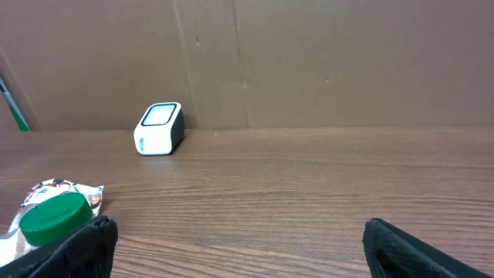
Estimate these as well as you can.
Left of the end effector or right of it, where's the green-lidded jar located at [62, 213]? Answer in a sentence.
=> The answer is left.
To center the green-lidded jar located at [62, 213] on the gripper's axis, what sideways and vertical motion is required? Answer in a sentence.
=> Go 20.8 centimetres left and 12.5 centimetres down.
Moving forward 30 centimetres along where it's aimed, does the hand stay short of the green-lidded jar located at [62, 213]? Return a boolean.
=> False
